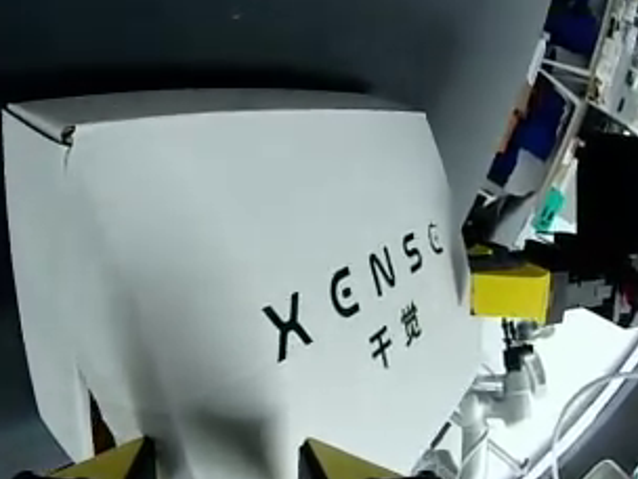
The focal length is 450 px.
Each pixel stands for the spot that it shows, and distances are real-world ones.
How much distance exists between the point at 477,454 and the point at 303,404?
1486 millimetres

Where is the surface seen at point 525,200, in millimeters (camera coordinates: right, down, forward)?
(852, -171, 1676)

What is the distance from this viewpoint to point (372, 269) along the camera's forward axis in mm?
161

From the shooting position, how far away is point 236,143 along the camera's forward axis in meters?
0.117

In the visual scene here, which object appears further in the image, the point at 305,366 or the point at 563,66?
the point at 563,66

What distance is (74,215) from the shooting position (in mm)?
86

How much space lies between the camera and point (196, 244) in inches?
3.96

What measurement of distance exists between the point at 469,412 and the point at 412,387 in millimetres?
1418

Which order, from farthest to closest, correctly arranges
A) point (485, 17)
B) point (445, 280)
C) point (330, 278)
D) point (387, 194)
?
point (485, 17), point (445, 280), point (387, 194), point (330, 278)

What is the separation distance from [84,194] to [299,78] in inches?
5.46

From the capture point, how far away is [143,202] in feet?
0.303

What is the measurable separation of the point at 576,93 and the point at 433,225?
450.7 cm

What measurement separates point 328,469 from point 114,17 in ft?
0.444

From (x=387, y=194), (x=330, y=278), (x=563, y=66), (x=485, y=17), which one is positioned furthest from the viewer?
(x=563, y=66)

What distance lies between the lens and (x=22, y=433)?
0.517 feet

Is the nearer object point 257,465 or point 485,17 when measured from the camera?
point 257,465

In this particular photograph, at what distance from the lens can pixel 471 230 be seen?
4.229ft

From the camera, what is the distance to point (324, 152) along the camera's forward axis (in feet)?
0.488

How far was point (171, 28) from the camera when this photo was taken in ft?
0.430

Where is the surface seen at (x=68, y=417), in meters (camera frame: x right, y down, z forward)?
(-0.083, 0.060, 0.123)

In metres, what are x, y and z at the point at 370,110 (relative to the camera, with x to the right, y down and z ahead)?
(0.023, -0.055, 0.183)

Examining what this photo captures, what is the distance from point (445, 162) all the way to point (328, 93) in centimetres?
27.4
